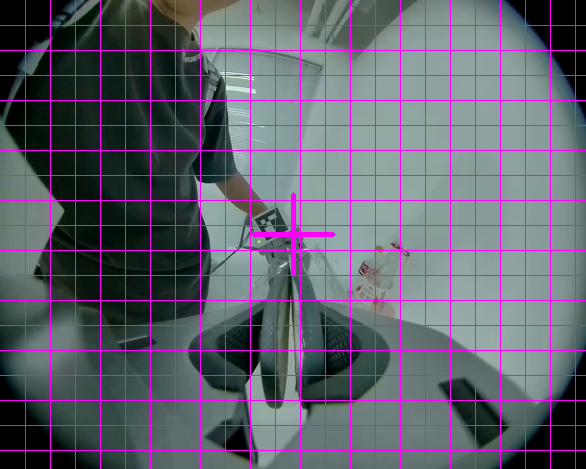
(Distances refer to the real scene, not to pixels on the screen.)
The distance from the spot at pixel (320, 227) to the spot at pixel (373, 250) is 45.5 cm.
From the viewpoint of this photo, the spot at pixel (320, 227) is 92.2 cm away.
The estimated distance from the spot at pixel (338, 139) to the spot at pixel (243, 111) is 94.0 cm.
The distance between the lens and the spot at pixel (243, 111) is 102.1 cm.
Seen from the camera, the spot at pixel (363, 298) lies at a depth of 42.5 cm.
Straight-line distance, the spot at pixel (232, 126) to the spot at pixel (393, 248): 153.0 cm.
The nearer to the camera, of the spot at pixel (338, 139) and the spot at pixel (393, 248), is the spot at pixel (393, 248).
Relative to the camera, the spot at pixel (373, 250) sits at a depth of 49.9 cm.
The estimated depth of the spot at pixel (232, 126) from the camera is 107.3 cm.
